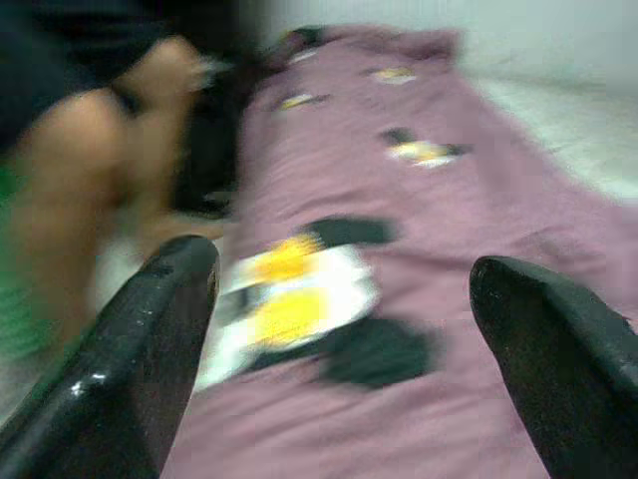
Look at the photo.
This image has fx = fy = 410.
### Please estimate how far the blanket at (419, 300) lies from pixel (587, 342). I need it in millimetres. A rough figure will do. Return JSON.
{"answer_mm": 299}

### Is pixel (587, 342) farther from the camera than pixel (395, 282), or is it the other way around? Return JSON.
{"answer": "pixel (395, 282)"}

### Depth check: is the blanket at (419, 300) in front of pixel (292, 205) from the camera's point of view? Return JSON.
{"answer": true}

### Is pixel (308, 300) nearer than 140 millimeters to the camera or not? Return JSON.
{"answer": false}

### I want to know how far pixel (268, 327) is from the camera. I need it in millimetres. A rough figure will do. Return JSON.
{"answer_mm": 322}

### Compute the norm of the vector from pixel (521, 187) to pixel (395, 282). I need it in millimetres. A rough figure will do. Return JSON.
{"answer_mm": 324}

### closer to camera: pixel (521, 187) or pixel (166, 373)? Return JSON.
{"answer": "pixel (166, 373)"}

